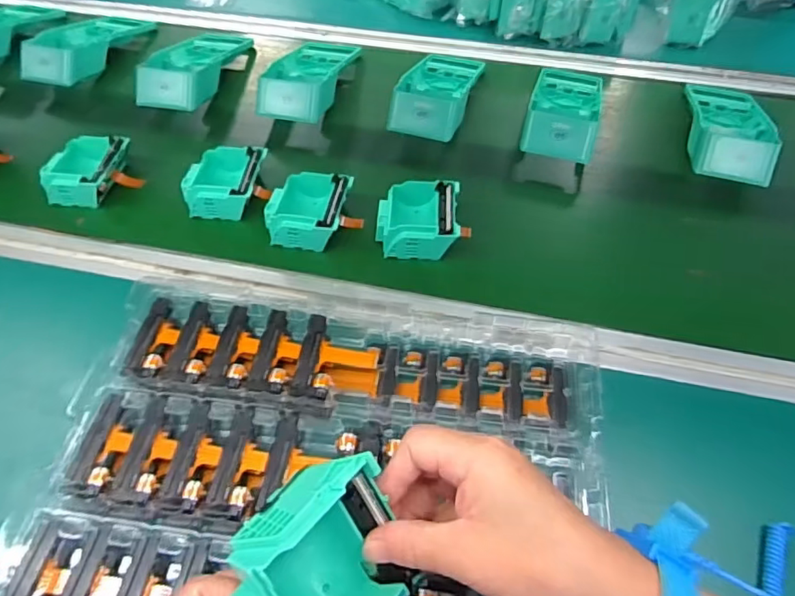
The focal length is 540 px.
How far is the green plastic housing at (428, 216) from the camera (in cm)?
54.2
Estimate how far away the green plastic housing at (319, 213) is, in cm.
54.9
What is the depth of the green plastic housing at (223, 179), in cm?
57.7
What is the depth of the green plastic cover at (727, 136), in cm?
64.7
